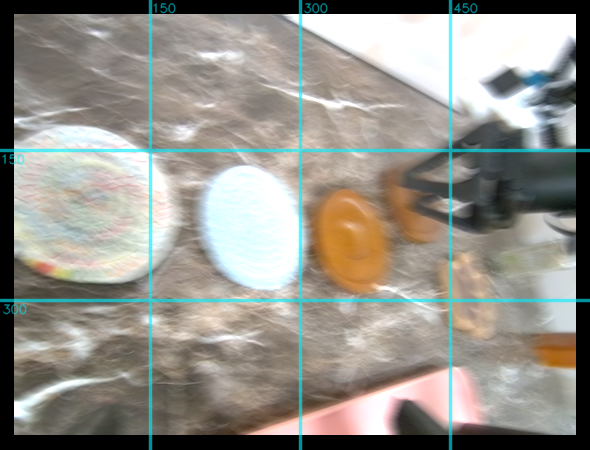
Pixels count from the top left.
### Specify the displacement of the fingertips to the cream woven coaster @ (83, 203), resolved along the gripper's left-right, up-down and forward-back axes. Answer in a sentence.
Along the gripper's own axes, the cream woven coaster @ (83, 203) is offset from the fingertips by 113 mm left, 38 mm up and 120 mm forward.

